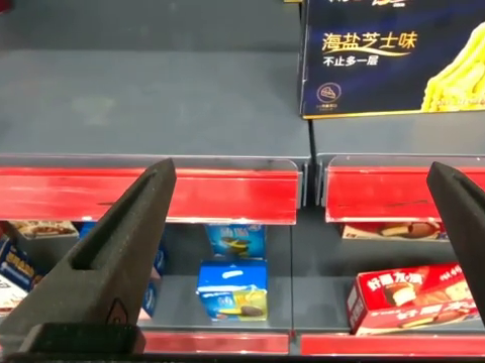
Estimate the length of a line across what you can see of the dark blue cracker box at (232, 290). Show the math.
True size ≈ 9.4 cm
Opposite edges: (197, 290), (266, 290)
Size in the image = 266 − 197 = 69 px
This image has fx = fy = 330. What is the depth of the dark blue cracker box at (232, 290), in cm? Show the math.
Depth = focal length × true size / size in the image = 330 × 9.4 / 69 = 45.0 cm
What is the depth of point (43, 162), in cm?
22.7
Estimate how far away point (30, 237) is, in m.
0.618
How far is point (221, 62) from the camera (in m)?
0.300
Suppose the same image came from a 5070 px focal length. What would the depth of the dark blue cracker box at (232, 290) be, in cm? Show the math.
Depth = focal length × true size / size in the image = 5070 × 9.4 / 69 = 690.7 cm
